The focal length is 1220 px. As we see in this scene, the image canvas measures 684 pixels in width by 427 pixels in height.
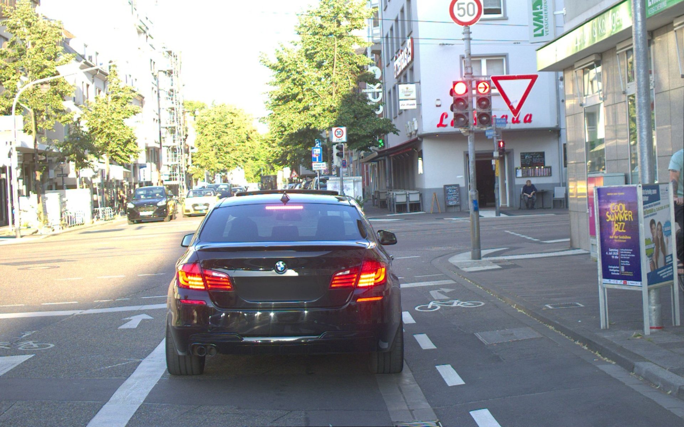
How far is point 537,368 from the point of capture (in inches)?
381

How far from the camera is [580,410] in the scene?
7859mm

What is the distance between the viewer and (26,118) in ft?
142

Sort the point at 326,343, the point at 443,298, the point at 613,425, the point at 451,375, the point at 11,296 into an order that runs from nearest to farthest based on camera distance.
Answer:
the point at 613,425 → the point at 326,343 → the point at 451,375 → the point at 443,298 → the point at 11,296

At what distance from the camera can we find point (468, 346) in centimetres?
1129

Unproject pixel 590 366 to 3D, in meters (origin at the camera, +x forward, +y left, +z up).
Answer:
(9.42, -1.94, -1.21)

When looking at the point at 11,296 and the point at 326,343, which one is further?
the point at 11,296

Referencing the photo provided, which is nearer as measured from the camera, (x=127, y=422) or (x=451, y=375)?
(x=127, y=422)

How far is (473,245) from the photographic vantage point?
84.2 ft

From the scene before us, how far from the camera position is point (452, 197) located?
5016 centimetres

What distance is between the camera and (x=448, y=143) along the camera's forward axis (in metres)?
50.1

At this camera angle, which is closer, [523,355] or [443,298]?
[523,355]

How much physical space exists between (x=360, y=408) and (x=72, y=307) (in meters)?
8.08

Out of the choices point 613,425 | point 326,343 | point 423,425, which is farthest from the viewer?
point 326,343

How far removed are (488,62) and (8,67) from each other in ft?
63.9

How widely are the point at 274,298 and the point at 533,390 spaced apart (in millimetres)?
1969

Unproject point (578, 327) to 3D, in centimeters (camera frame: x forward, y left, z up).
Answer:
(1125, -220, -109)

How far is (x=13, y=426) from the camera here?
7.99 m

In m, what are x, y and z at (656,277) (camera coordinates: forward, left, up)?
(10.19, -2.64, -0.57)

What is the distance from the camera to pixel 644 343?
32.6 ft

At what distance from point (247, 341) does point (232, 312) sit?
28 centimetres

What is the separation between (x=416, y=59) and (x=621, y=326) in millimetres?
44995

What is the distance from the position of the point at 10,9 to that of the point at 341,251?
51.0 metres
